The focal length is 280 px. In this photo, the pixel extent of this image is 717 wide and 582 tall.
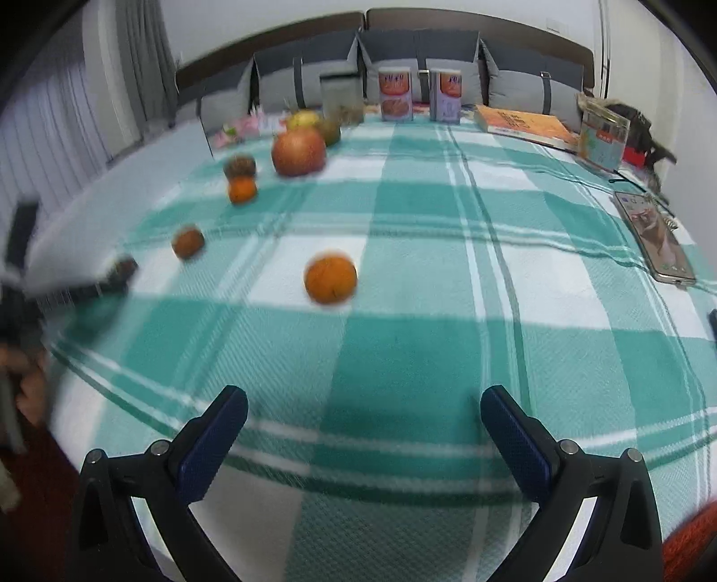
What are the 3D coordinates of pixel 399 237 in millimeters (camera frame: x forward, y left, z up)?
(205, -28, 54)

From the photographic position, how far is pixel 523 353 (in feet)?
0.435

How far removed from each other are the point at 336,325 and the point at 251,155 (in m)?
0.424

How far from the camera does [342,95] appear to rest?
1.379 feet

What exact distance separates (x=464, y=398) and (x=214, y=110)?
171.3 cm

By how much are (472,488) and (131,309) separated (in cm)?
28.6

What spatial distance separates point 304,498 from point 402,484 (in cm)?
4.3

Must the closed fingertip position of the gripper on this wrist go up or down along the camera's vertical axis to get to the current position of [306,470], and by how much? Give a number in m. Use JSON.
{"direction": "down", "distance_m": 0.036}

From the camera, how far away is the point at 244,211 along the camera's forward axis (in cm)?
26.1

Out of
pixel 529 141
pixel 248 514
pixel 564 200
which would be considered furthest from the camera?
pixel 529 141

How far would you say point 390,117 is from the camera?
447 millimetres

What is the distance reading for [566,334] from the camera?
136 mm

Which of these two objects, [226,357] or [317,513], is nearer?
[317,513]

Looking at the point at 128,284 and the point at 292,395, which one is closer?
the point at 292,395

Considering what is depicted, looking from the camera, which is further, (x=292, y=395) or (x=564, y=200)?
(x=564, y=200)

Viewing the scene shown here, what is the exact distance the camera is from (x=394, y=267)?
18.4cm

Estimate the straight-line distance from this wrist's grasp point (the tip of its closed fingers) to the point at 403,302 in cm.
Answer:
5.7

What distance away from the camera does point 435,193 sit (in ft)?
0.812

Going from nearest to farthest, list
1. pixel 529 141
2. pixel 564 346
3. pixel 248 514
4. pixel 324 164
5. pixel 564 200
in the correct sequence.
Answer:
pixel 248 514
pixel 564 346
pixel 564 200
pixel 324 164
pixel 529 141

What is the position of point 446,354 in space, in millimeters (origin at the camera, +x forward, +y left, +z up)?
(138, -44, -24)

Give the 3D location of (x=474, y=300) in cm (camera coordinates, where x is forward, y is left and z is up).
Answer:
(15.9, -6.8, 0.4)

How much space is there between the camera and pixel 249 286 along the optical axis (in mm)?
186

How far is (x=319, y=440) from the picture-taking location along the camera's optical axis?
0.116m

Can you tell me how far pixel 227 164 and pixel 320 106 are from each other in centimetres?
110.4

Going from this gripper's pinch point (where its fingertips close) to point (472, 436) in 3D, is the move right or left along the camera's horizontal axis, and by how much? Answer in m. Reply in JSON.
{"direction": "right", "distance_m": 0.049}

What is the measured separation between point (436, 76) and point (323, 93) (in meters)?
0.226

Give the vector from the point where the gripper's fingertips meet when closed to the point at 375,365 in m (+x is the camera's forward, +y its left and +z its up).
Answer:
(0.010, -0.006, 0.007)
